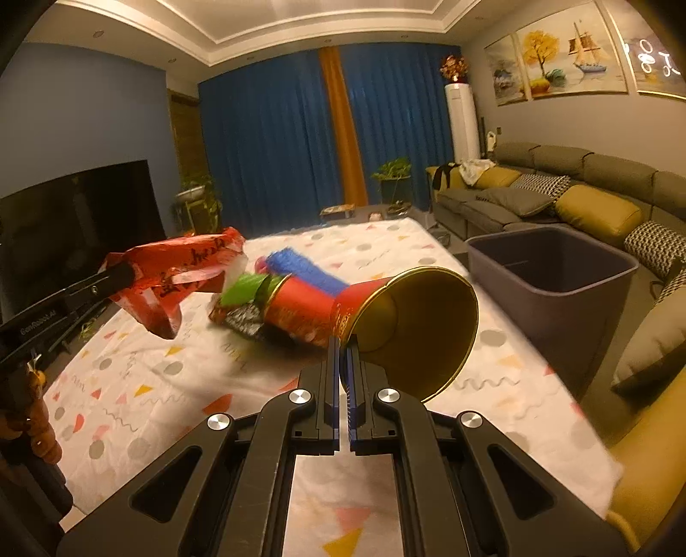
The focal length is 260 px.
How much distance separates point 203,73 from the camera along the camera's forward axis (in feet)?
7.341

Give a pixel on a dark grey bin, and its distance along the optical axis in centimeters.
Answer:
(553, 274), 38.7 centimeters

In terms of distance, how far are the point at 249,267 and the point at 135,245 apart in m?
1.583

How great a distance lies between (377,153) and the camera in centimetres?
300.4

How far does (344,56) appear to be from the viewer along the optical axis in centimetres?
244.8

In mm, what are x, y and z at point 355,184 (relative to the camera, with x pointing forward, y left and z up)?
(3142, -179, 1198)

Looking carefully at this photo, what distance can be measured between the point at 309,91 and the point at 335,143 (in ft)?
2.567

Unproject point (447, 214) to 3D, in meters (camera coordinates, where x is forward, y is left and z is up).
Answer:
(2.338, -1.018, 0.632)

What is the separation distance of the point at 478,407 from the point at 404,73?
12.031 feet

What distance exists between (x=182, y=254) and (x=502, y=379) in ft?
0.975

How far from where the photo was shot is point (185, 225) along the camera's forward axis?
7.153 feet

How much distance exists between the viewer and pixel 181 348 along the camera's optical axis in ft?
1.077

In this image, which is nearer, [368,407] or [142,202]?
[368,407]

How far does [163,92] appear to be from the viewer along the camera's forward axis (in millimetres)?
1789

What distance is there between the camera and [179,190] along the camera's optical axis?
88.77 inches

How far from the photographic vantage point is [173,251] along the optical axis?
17.3 centimetres

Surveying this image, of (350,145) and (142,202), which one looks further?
(350,145)

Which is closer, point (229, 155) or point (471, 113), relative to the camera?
point (471, 113)
